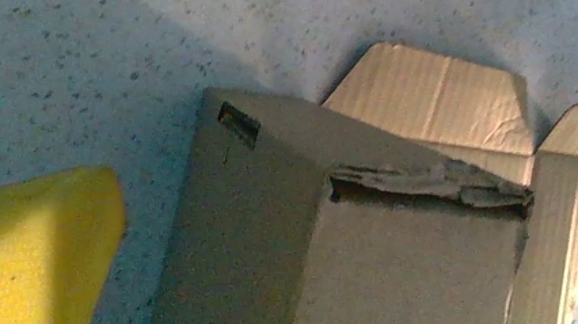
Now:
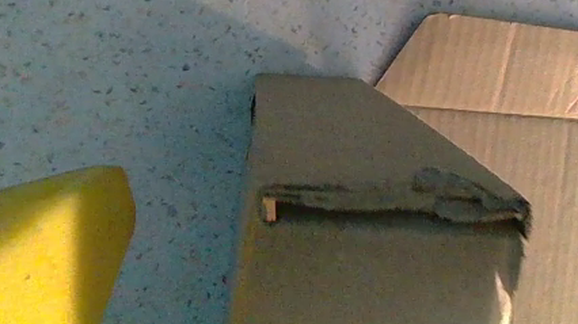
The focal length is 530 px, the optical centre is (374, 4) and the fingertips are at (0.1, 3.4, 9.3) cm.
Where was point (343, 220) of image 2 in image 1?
[391, 201]
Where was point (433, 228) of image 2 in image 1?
[458, 211]
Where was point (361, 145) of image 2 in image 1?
[384, 142]
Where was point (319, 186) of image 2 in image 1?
[376, 169]
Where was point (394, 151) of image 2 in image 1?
[412, 148]
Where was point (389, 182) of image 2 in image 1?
[428, 169]
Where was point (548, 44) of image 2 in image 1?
[474, 78]
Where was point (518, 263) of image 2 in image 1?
[521, 244]
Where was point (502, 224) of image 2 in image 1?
[511, 209]
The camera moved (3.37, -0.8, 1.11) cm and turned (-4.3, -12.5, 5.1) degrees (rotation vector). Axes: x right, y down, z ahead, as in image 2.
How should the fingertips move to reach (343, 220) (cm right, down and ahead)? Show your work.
Same point in image 1: (391, 201)
Lens distortion: small
With the camera's turn undone = (391, 201) rotated by (4.3, 12.5, -5.1) degrees = (524, 155)
Disparity in x = 524 − 343 = 181 px
Pixels from centre = 524 − 374 = 150 px
Depth = (focal length × move right − pixels from centre × move ahead) / disparity = (530 × 3.37 − 150 × 1.11) / 181 = (1786.1 − 166.5) / 181 = 1619.6 / 181 = 8.9 cm
Right of the camera = (x − centre x) × depth / focal length = (343 − 374) × 8.9 / 530 = -0.5 cm
Down from the camera = (y − centre y) × depth / focal length = (220 − 4) × 8.9 / 530 = 3.6 cm
Offset = (right, down, depth) − fingertips = (-0.5, 3.6, 8.9) − (0.1, 3.4, 9.3) = (-0.6, 0.2, -0.4) cm
Would closing now pinch that exact spot? yes
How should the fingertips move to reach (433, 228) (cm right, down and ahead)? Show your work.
Same point in image 1: (458, 211)
Lens distortion: small
With the camera's turn undone = (458, 211) rotated by (4.3, 12.5, -5.1) degrees = (596, 164)
Disparity in x = 596 − 433 = 163 px
Pixels from centre = 596 − 374 = 222 px
Depth = (focal length × move right − pixels from centre × move ahead) / disparity = (530 × 3.37 − 222 × 1.11) / 163 = (1786.1 − 246.42) / 163 = 1539.68 / 163 = 9.4 cm
Right of the camera = (x − centre x) × depth / focal length = (433 − 374) × 9.4 / 530 = 1.0 cm
Down from the camera = (y − centre y) × depth / focal length = (228 − 4) × 9.4 / 530 = 4.0 cm
Offset = (right, down, depth) − fingertips = (1.0, 4.0, 9.4) − (0.1, 3.4, 9.3) = (0.9, 0.6, 0.1) cm
Would closing now pinch that exact spot? yes
